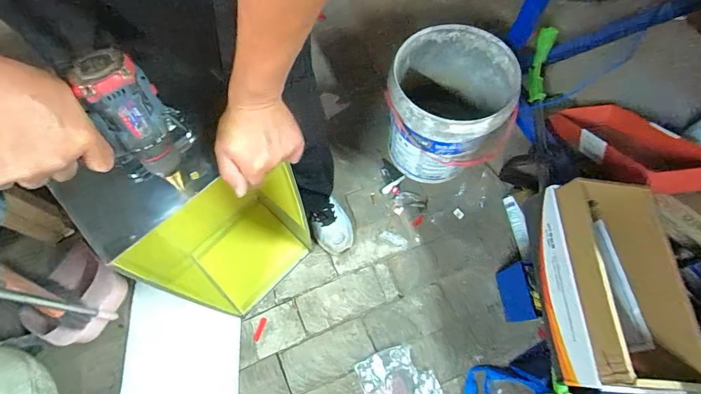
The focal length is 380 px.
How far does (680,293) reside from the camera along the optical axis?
2.509 ft

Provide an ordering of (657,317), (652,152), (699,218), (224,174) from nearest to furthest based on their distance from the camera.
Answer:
1. (224,174)
2. (657,317)
3. (699,218)
4. (652,152)

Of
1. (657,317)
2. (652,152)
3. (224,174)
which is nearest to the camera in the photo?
(224,174)

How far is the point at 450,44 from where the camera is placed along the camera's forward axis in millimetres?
1052

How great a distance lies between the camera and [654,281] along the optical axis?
0.819 metres

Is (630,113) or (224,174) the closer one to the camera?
(224,174)

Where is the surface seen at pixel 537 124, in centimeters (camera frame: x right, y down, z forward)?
(53.9, -21.3, 113.8)

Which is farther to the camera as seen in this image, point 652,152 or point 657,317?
point 652,152

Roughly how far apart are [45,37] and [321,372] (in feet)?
3.021

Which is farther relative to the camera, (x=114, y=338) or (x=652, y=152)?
(x=652, y=152)

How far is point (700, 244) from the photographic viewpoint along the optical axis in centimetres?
93.6

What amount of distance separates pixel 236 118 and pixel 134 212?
169 millimetres

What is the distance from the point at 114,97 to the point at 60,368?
100.0 centimetres

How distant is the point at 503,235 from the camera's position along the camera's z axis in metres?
1.164

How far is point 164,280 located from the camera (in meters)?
1.034

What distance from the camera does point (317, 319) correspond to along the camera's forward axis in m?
1.052

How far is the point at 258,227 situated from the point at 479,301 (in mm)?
664

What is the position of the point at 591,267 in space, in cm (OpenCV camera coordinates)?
(45.9, 13.4, 77.0)

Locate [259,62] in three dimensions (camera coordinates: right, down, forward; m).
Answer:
(-0.093, -0.136, 0.376)

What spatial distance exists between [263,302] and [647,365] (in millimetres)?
874

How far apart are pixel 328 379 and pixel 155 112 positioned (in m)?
0.850

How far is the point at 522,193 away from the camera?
1.129m

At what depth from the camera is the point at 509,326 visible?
105.6cm
